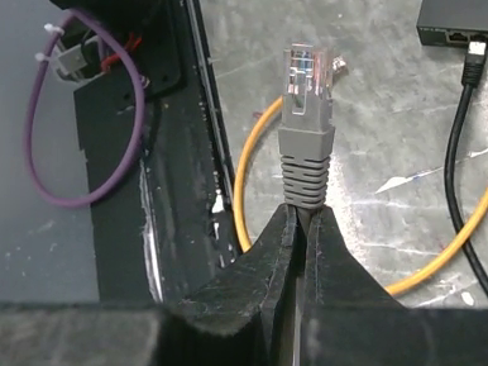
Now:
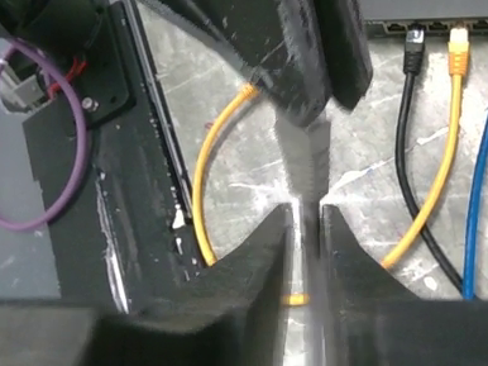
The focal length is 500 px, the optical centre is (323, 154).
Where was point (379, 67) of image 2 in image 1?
[436, 75]
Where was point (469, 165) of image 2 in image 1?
out of view
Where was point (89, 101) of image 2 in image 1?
[142, 78]
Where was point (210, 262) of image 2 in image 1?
[246, 251]
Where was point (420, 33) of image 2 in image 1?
[482, 45]
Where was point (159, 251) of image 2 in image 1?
[196, 233]
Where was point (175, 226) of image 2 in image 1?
[214, 210]
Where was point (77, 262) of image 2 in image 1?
[114, 235]
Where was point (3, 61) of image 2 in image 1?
[60, 29]
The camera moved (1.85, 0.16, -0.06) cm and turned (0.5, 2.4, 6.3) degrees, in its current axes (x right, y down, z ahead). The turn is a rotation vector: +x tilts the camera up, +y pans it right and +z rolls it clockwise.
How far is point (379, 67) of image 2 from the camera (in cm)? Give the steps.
Match in image 1: (436, 75)
Lens distortion: small
With the camera's turn undone = (436, 75) rotated by (-0.5, -2.4, -6.3) degrees = (405, 69)
Shift in x = 405 − 379 = 26 px
Pixels from centre = 405 − 323 = 82 px
Depth = (focal length × move right − pixels from centre × move ahead) / shift = (500 × 1.85 − 82 × (-0.06)) / 26 = (925 − (-4.92)) / 26 = 929.92 / 26 = 35.8 cm
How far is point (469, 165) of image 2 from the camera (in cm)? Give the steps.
Match in image 1: out of view, so can't triangulate
Estimated depth ≈ 32.0 cm
